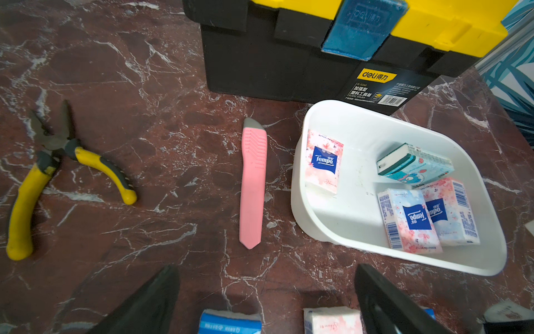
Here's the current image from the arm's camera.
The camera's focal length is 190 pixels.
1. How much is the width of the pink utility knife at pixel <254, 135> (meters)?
About 0.03 meters
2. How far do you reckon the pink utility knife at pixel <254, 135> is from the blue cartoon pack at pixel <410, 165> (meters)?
About 0.21 meters
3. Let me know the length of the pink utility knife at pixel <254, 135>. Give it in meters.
About 0.15 meters
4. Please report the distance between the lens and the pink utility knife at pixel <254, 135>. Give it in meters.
About 0.25 meters
